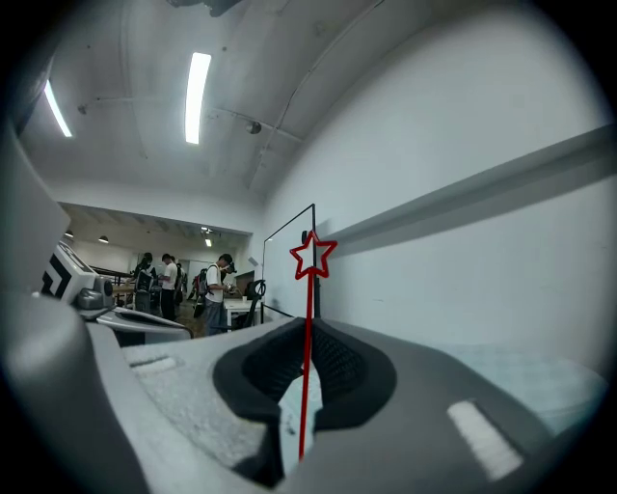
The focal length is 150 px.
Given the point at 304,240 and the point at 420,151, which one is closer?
the point at 420,151

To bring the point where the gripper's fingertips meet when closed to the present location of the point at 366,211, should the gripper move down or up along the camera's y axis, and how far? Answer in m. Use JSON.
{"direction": "up", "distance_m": 0.266}

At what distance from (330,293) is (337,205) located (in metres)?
0.772

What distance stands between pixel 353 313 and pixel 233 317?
249.6cm

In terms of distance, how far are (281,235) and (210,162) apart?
2311 millimetres

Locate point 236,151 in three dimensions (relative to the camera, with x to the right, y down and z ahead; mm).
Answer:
(-1298, -1652, 2167)

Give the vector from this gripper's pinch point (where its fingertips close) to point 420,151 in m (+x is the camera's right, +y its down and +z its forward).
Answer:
(0.605, -0.558, 0.490)

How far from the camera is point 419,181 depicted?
1.991 ft

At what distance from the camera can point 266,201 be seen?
3.069 metres

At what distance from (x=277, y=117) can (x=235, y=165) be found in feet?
4.544

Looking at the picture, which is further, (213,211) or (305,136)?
(213,211)

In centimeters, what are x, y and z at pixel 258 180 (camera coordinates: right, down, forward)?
(-107.6, -135.5, 283.3)

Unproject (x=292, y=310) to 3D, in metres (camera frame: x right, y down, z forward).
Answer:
(-0.149, 0.552, 1.177)

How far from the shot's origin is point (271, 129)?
5.546ft

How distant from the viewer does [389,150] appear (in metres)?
0.763

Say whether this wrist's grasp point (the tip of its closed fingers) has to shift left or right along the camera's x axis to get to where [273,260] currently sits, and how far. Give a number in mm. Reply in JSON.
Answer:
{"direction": "left", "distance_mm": 433}

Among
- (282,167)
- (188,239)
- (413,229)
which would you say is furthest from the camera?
(188,239)

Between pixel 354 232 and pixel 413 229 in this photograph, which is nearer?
pixel 413 229

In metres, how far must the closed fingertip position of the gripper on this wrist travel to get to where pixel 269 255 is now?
1.822

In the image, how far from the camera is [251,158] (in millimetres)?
2378

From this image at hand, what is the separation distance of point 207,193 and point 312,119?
2377 millimetres

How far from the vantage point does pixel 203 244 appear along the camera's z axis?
15.152 ft

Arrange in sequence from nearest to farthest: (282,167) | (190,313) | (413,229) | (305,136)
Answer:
(413,229), (305,136), (282,167), (190,313)

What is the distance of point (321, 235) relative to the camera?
49.24 inches

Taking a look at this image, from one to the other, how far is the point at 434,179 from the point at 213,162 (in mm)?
3306

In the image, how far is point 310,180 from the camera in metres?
1.549

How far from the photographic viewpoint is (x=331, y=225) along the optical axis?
1161 millimetres
